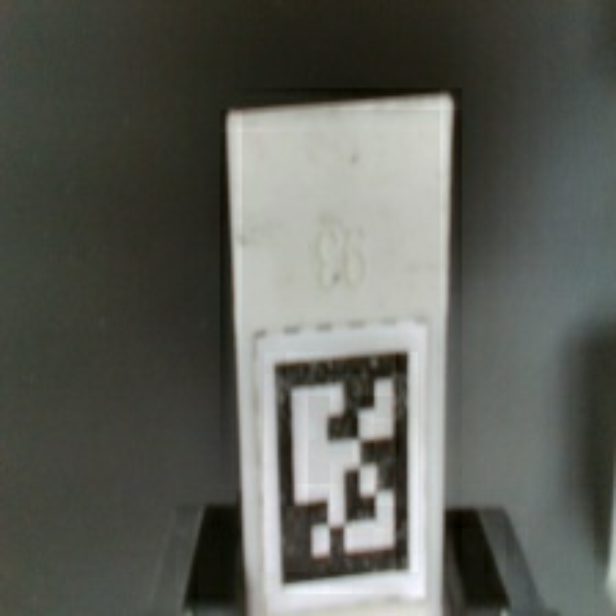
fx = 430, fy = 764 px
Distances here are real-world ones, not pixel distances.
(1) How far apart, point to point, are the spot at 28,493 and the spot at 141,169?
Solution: 61 millimeters
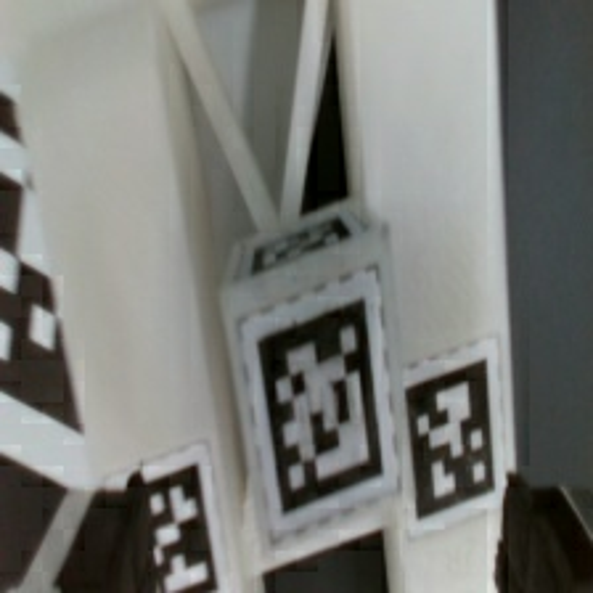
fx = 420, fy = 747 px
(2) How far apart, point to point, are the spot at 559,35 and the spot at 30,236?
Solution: 159 millimeters
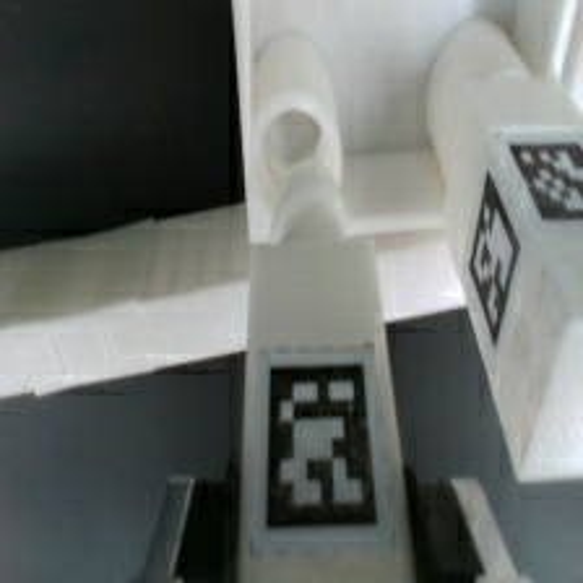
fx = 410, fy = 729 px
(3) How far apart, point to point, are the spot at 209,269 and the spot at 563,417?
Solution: 120 millimeters
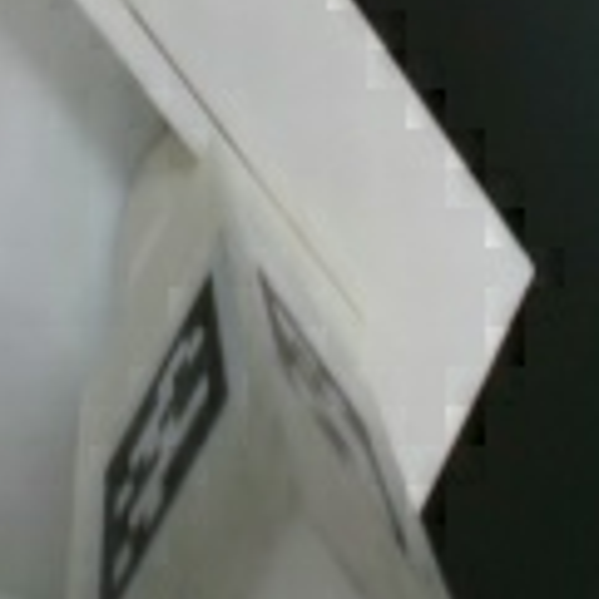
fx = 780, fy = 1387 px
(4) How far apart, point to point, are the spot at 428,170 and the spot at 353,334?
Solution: 19 millimeters
